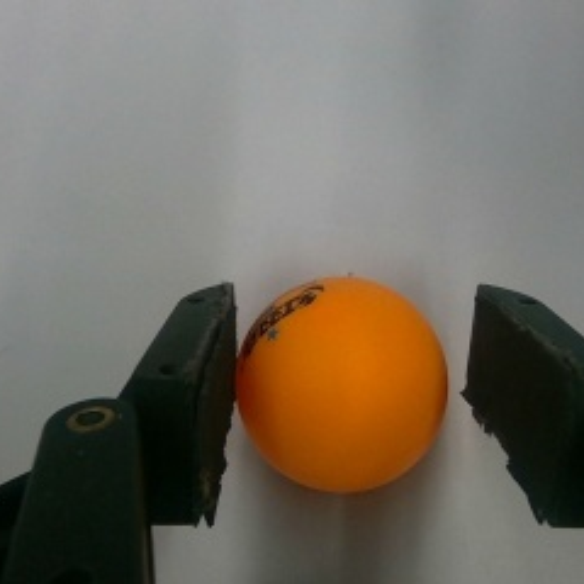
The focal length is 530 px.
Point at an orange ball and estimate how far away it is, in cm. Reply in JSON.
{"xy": [341, 380], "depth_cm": 7.4}
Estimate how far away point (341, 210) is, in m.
0.134
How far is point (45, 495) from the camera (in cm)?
5.3
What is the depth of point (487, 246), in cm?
13.1
